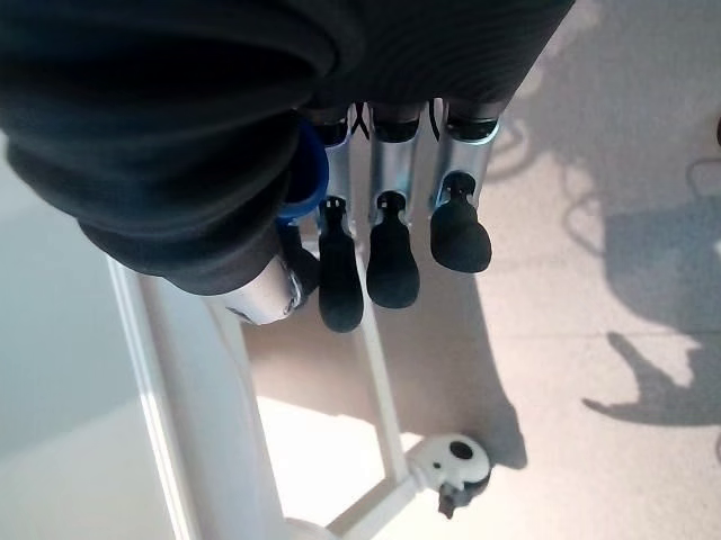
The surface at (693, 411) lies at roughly 45.3 cm from the camera.
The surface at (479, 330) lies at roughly 61.6 cm from the camera.
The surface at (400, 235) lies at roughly 13.0 cm from the camera.
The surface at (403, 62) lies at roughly 8.0 cm from the camera.
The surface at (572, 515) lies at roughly 56.9 cm from the camera.
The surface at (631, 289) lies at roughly 47.0 cm from the camera.
